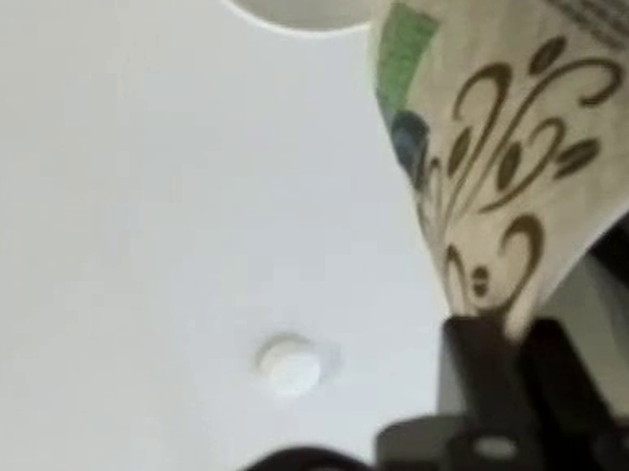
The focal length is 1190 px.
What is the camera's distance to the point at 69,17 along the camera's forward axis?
1.402 feet

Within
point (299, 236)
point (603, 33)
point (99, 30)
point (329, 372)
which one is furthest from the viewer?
point (329, 372)

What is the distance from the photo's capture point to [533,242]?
0.162 meters

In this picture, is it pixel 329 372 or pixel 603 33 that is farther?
pixel 329 372

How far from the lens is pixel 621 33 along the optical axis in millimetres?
179

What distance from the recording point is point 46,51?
1.414 feet

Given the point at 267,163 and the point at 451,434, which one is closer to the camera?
the point at 451,434

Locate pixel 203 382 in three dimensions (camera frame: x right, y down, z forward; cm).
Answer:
(-5.1, 6.8, 54.4)

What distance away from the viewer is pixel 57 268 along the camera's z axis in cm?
48.2

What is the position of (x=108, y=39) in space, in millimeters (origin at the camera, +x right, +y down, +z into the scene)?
(-76, -72, 437)

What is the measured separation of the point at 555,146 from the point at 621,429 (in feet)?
0.163

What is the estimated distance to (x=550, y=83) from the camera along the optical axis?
178 mm

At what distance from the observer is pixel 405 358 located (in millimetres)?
582

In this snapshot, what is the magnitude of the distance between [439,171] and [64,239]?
30.6 cm

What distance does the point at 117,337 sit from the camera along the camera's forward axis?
512 mm

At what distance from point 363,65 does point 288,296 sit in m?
0.114

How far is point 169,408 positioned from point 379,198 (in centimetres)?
13.6

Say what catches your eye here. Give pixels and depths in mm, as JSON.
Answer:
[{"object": "tilted cup", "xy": [548, 75], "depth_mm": 180}, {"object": "small white cap", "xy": [290, 364], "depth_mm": 554}]
